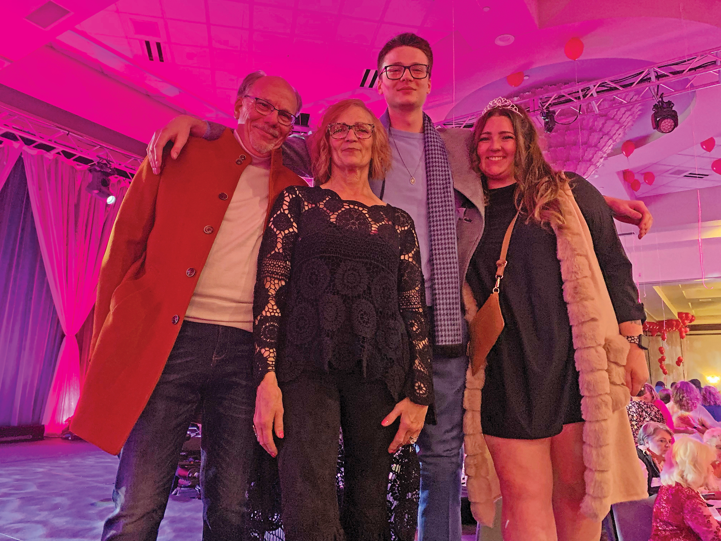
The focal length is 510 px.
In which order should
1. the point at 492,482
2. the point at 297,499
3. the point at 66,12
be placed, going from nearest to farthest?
the point at 297,499, the point at 492,482, the point at 66,12

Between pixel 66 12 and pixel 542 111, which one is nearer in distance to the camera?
pixel 66 12

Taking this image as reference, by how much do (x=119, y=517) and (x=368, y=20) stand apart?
16.6 ft

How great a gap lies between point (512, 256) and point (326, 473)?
101cm

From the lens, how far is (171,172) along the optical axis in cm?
177

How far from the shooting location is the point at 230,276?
1.71 meters

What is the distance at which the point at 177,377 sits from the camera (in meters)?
1.60

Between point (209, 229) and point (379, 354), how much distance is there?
713 millimetres

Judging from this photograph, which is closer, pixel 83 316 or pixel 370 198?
pixel 370 198

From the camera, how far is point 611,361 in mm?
1769

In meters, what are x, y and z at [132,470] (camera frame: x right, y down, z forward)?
(-0.67, 0.59, 1.49)

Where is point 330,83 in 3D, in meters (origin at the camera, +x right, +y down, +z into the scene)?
(-0.39, -2.42, 6.58)

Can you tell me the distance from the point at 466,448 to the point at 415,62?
59.3 inches

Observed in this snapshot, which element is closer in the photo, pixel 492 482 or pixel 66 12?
pixel 492 482

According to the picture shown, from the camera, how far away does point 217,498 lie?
162 centimetres

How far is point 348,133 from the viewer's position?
1741 millimetres

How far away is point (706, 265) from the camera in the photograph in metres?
11.5

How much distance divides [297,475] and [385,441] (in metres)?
0.27

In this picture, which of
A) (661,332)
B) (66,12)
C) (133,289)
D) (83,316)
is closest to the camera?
(133,289)

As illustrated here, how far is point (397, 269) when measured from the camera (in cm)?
164

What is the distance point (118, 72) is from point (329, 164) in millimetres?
6213

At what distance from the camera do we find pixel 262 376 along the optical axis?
4.72 feet

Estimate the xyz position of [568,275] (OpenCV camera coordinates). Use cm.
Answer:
(74, 2, 181)
